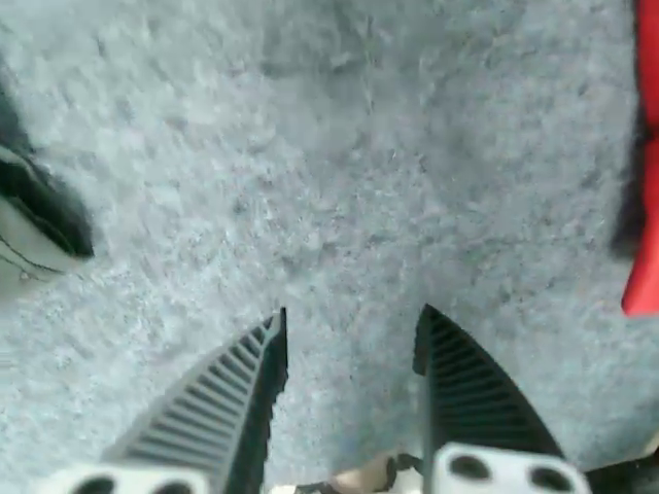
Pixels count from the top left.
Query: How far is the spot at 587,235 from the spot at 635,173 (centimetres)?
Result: 3.0
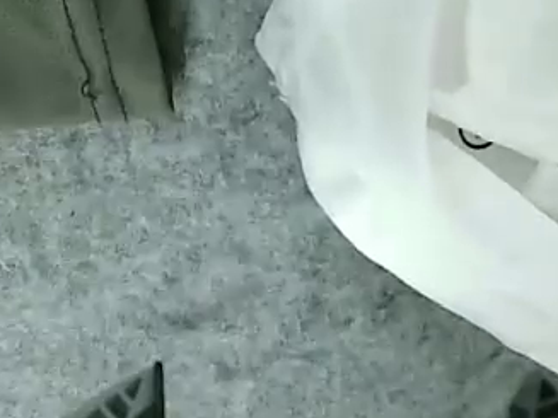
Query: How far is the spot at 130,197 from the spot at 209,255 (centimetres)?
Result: 2.4
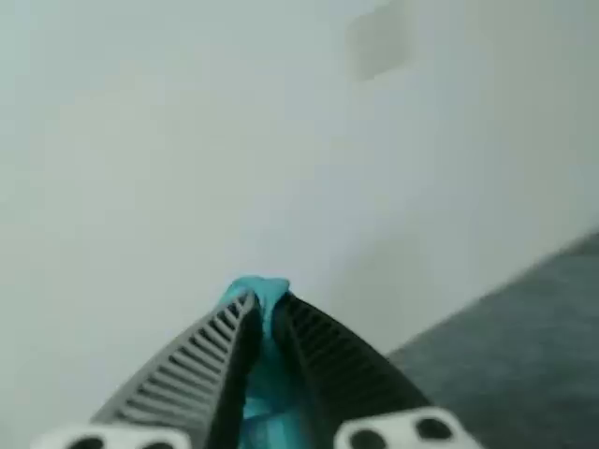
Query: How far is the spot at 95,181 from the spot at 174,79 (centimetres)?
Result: 12.4
